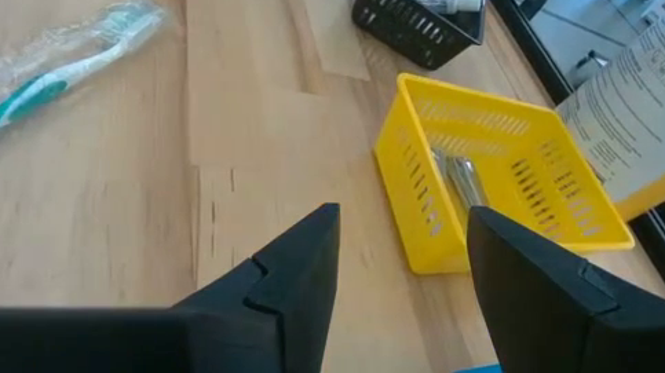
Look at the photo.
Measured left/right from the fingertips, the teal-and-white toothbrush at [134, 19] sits 14.1cm to the left.
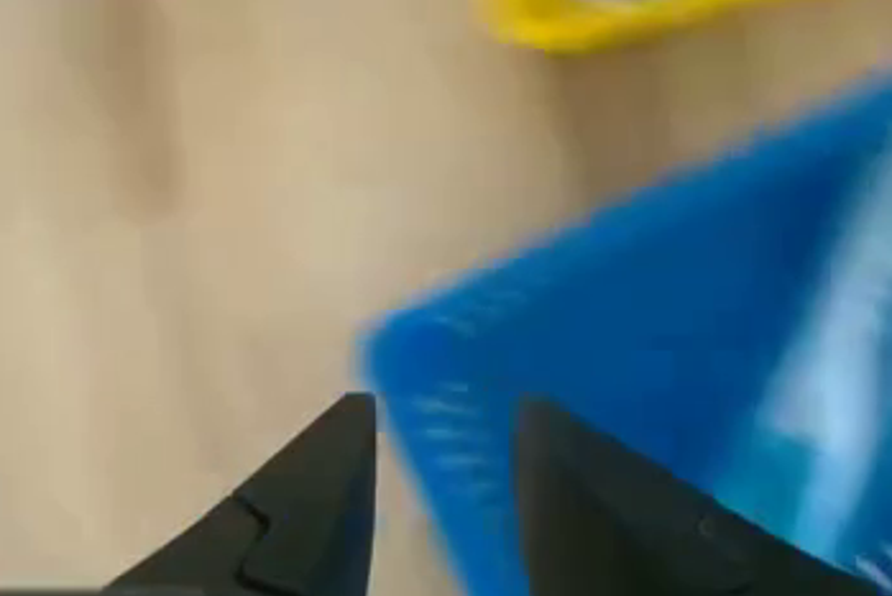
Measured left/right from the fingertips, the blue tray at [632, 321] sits 4.7cm to the right.
